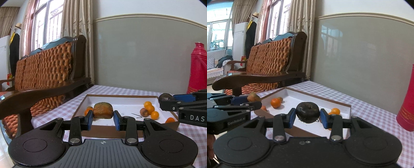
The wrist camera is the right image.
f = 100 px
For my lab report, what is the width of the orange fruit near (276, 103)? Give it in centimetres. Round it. 4 cm.
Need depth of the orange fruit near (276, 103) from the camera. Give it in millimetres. 358 mm.
